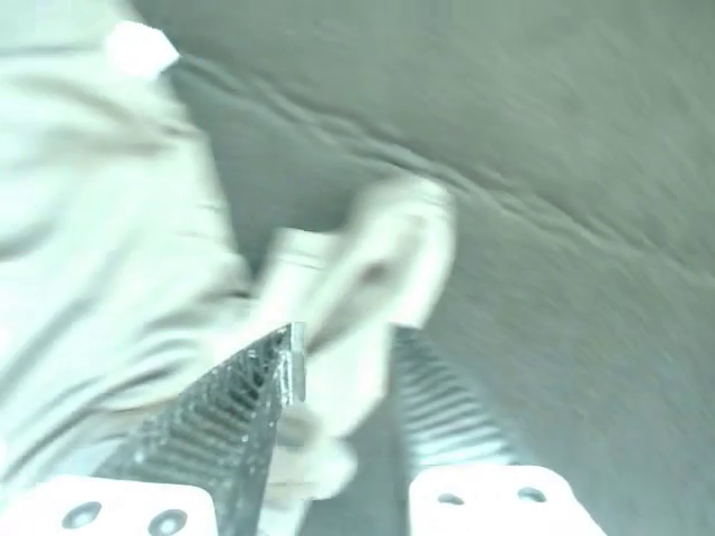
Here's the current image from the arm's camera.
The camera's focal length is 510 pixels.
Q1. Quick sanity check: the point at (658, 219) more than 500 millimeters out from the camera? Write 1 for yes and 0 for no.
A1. 0

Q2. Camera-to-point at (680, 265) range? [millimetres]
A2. 224

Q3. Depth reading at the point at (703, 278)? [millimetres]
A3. 226

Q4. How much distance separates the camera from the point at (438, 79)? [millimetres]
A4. 210

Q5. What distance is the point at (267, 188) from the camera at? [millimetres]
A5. 217

